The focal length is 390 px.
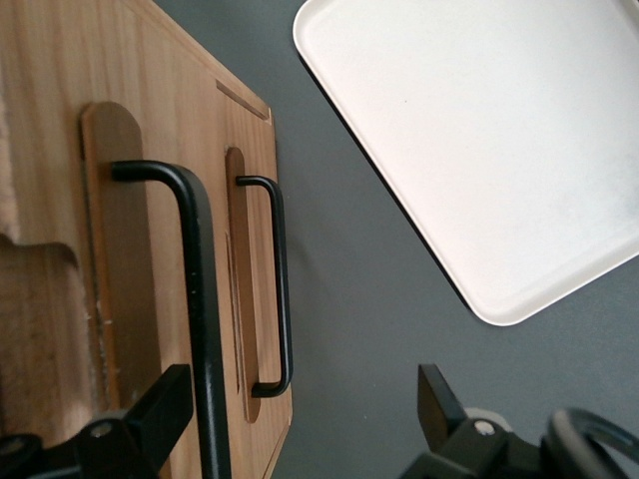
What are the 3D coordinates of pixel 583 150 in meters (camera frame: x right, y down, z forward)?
(0.247, -0.085, 0.363)

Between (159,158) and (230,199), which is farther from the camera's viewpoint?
(230,199)

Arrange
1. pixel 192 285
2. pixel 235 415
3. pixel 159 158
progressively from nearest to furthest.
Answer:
pixel 192 285, pixel 159 158, pixel 235 415

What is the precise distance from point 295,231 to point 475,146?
0.200 metres

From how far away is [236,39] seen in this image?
0.395 m

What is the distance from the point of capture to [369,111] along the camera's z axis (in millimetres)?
385

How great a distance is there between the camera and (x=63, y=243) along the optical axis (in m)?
0.116

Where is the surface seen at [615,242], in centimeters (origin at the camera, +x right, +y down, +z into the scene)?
(28.1, 0.3, 36.8)

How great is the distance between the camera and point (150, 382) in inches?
5.90

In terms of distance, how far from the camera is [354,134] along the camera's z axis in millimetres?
386

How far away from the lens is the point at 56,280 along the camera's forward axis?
0.119 meters

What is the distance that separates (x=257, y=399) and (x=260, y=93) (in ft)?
0.967

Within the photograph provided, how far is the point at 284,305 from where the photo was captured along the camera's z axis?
0.939 feet

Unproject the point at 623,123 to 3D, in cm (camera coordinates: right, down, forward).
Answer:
(27.9, -10.9, 35.5)

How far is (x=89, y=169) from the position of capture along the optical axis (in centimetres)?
12.5

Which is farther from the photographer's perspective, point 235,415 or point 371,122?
point 371,122

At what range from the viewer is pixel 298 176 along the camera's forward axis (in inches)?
15.87

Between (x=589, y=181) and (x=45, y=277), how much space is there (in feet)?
1.397

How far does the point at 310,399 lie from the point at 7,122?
1.306 feet

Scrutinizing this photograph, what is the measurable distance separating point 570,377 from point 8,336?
456 millimetres

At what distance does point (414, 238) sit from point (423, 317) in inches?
3.34

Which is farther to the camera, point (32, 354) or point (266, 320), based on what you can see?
point (266, 320)

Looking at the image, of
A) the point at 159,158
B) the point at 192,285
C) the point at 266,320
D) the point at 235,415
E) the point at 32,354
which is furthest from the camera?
the point at 266,320
